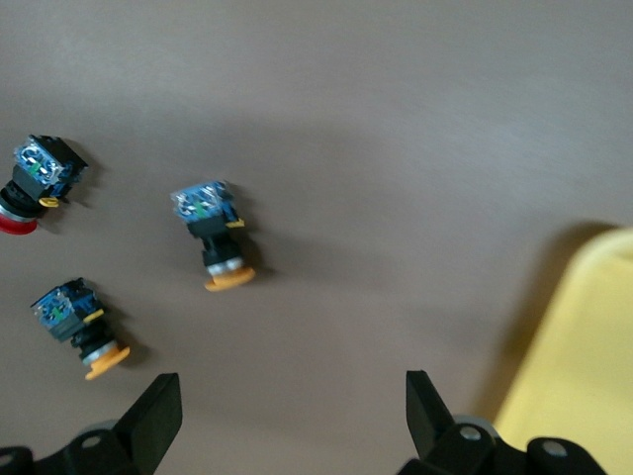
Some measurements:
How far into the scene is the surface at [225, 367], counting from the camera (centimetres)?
Approx. 34 centimetres.
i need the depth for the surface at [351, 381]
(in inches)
Approx. 13 inches.
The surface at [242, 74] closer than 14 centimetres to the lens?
No.
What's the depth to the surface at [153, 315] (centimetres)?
Approx. 33 centimetres.
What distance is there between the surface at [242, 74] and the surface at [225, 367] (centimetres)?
Approx. 24 centimetres.
